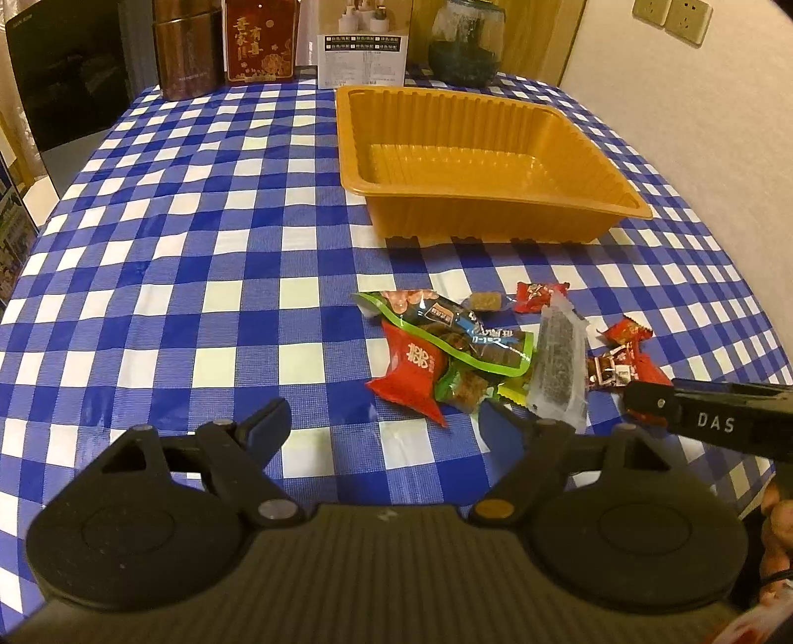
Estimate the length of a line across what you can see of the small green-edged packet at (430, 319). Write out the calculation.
True span ≈ 10.1 cm
Edge pixels: (367, 292), (529, 362)
Span in pixels = √((529 - 367)² + (362 - 292)²) = 176 px
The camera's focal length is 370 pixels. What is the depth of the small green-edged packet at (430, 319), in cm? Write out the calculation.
Distance = focal length · true span / span in pixels = 370 · 10.1 / 176 = 21.2 cm
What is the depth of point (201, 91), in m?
0.44
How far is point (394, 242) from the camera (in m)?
0.29
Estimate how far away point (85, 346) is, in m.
0.20
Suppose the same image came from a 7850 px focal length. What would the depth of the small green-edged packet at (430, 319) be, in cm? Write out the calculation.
Distance = focal length · true span / span in pixels = 7850 · 10.1 / 176 = 450.5 cm
